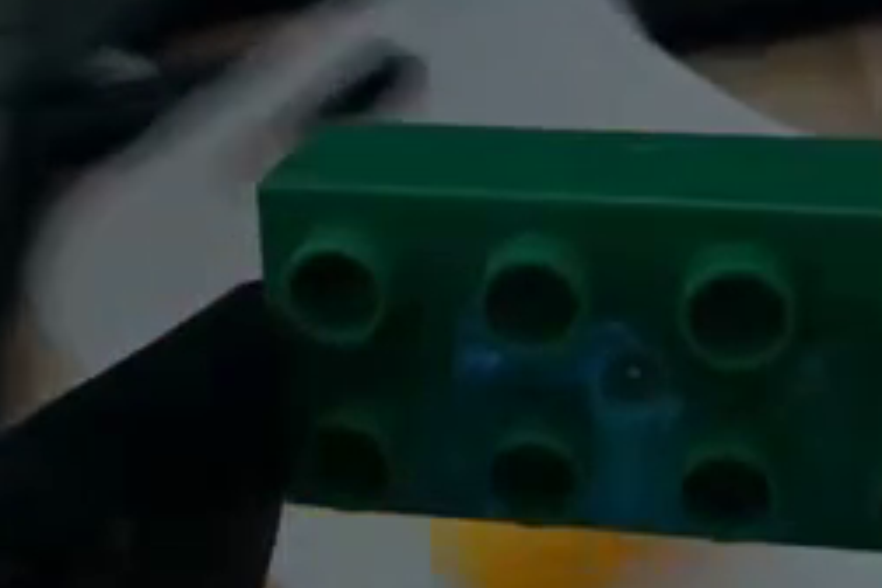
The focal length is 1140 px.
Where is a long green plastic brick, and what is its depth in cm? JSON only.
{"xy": [663, 334], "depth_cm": 8.7}
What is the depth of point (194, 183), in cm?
24.3
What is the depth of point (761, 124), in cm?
24.4
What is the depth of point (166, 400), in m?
0.080
